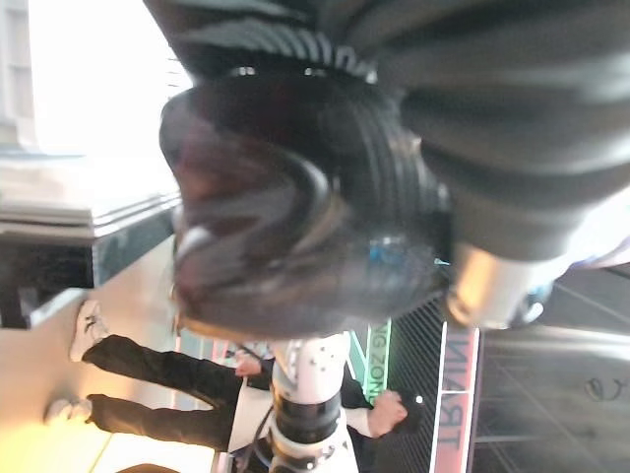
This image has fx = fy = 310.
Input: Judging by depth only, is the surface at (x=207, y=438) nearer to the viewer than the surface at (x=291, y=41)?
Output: no
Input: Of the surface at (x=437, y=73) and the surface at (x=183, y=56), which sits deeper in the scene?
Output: the surface at (x=183, y=56)
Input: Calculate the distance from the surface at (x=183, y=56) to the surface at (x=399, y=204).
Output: 64 millimetres
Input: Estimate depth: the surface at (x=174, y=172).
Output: 78 millimetres
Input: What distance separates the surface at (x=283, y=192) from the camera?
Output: 76 millimetres
